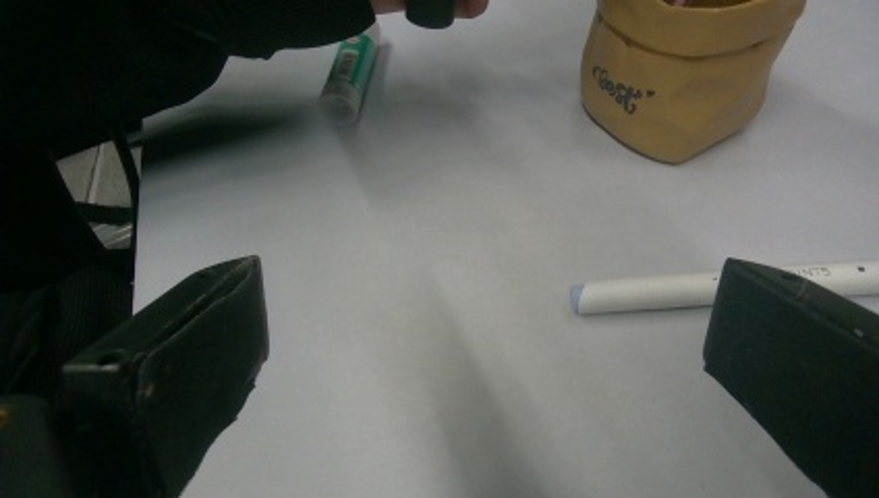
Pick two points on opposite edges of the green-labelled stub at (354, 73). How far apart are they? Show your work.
Actual size ~ 2.4 cm
Endpoints: (332, 66), (369, 78)
Size in the image = sqrt((369 - 332)**2 + (78 - 66)**2) = 39 px
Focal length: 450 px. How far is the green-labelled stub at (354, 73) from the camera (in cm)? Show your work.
Distance = focal length * actual size / size in the image = 450 * 2.4 / 39 = 27.7 cm
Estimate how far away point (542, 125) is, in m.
0.253
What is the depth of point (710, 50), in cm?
16.9
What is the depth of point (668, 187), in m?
0.210
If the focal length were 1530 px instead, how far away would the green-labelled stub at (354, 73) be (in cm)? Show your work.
Distance = focal length * actual size / size in the image = 1530 * 2.4 / 39 = 94.2 cm
